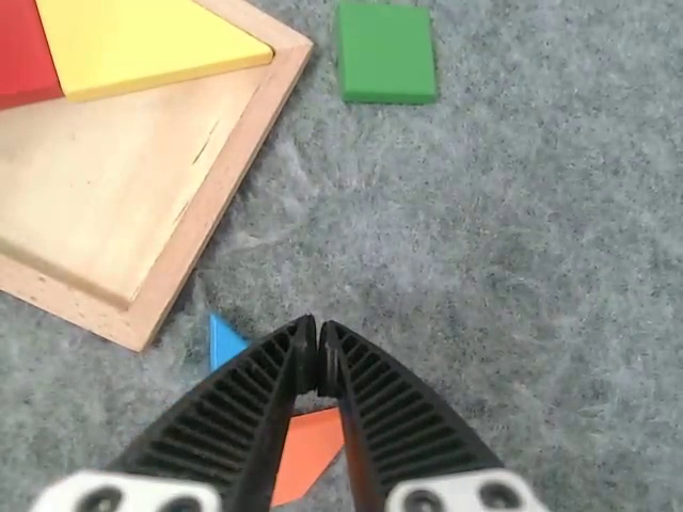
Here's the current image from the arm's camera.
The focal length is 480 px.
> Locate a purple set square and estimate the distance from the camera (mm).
I can't answer that: there isn't a purple set square in the photo.
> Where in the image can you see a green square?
[385, 52]
